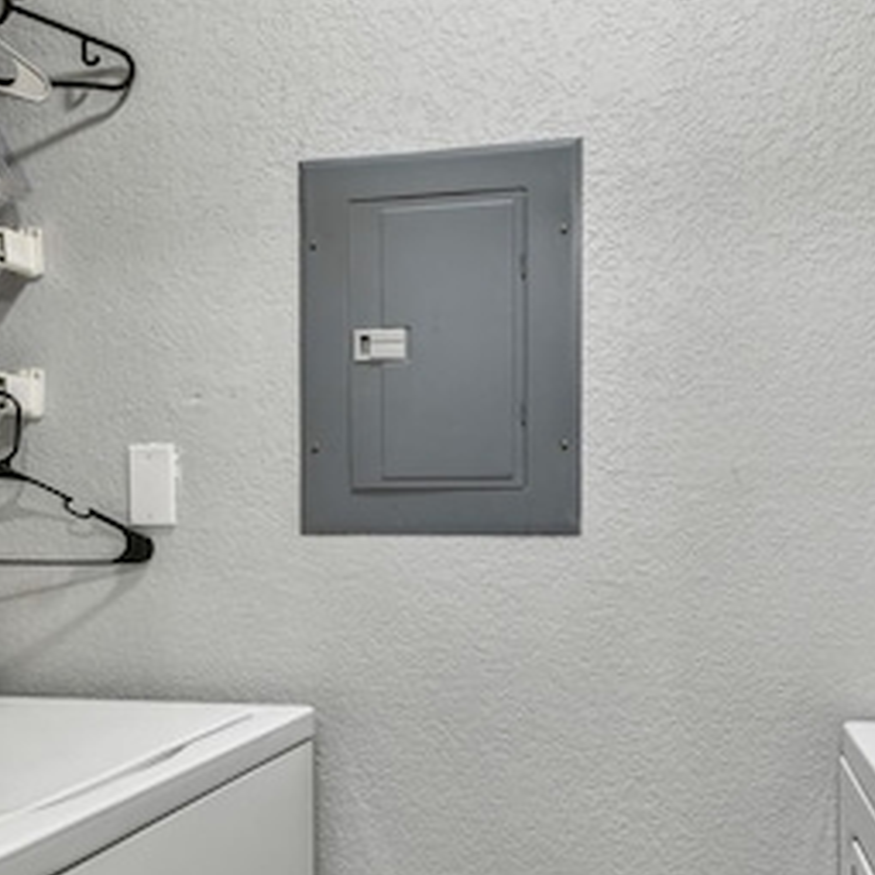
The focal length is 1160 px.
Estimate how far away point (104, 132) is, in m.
1.478
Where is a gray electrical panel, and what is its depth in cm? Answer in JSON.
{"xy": [444, 341], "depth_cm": 139.7}
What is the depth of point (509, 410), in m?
1.378
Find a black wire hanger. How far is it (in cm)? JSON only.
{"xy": [8, 475], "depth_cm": 150.0}
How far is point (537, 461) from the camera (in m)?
1.372
